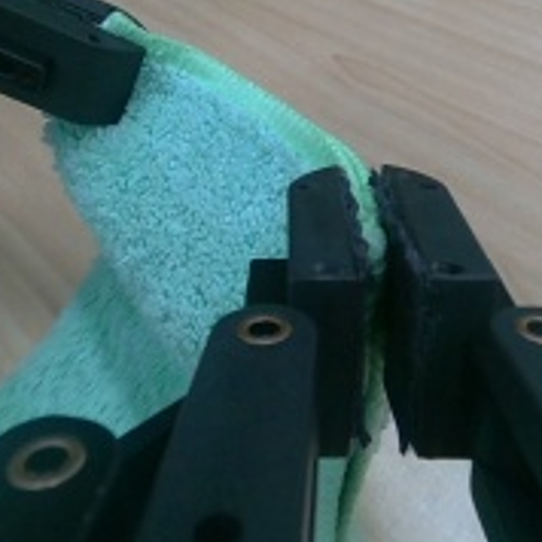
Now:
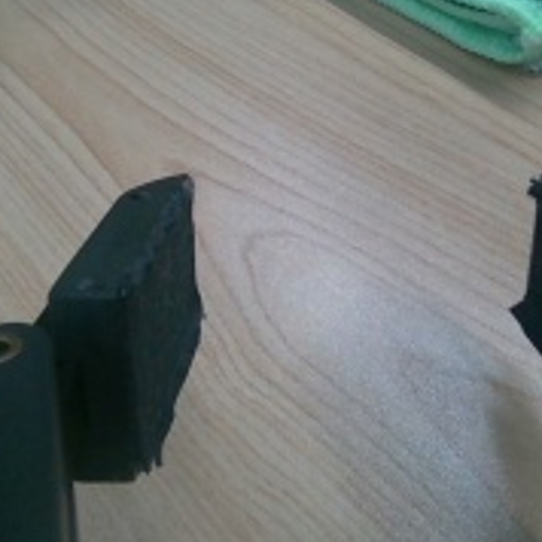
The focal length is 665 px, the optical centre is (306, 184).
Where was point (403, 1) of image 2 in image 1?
out of view
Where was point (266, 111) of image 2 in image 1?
out of view
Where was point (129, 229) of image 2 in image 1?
on the gripper
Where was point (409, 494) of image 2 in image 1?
out of view
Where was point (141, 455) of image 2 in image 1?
on the gripper
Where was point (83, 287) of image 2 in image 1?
on the gripper
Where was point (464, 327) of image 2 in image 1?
out of view
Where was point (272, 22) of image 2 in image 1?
out of view
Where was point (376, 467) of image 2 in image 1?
out of view
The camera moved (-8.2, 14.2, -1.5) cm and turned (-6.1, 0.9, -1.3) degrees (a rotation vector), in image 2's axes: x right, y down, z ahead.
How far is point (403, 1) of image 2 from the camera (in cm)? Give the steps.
Match in image 1: out of view, so can't triangulate
Depth by eye ~ 18.2 cm
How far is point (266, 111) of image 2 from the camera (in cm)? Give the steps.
Match in image 1: out of view, so can't triangulate
Depth by eye ~ 17.1 cm
